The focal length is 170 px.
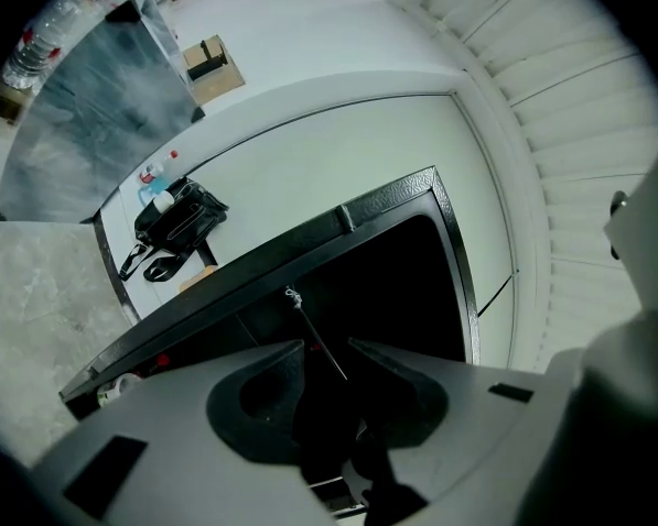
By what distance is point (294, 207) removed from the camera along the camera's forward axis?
0.729 m

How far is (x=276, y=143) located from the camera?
691 millimetres

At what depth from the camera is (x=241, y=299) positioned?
4.47 inches

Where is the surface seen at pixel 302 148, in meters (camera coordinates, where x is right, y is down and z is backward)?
(-0.127, -0.567, -0.713)

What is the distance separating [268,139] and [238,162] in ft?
0.619

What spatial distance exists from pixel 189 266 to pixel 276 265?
2.623 feet

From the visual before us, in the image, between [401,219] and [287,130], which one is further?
[287,130]

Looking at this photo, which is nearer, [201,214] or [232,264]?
[232,264]

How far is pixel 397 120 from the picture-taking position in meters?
0.786

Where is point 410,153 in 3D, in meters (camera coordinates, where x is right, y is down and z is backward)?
(0.480, -0.640, -0.814)

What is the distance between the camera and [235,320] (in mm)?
392

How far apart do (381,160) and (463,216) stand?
68.1 cm

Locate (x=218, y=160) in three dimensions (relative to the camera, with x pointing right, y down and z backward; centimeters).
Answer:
(-54.5, -51.4, -65.1)

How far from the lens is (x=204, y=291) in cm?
10.8

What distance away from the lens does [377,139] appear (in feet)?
2.534

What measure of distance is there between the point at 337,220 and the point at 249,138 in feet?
2.974

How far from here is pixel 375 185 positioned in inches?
31.12

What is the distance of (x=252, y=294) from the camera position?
115mm

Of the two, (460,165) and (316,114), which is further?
(460,165)

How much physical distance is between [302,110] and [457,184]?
1.064 metres

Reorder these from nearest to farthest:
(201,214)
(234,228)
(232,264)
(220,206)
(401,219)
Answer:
(232,264) < (401,219) < (201,214) < (220,206) < (234,228)

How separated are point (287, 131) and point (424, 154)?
2.663 ft

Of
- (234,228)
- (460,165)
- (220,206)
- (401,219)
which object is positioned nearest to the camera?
(401,219)
